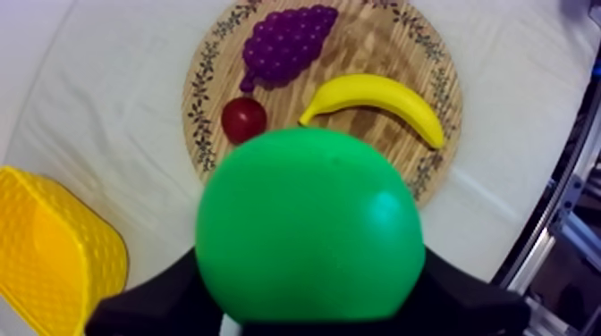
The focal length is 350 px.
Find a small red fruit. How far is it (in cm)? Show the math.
Pixel: (245, 114)
Edges: (223, 128), (263, 108)
Apparent span = √((263 − 223)² + (128 − 108)²) = 45 px
Actual span ≈ 4.9 cm
Depth = focal length × actual span ÷ apparent span = 350 × 4.9 ÷ 45 = 38.1 cm
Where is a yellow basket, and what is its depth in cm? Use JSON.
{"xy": [63, 255], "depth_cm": 42.9}
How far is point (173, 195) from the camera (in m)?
0.43
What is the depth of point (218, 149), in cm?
41.3
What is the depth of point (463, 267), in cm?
38.0
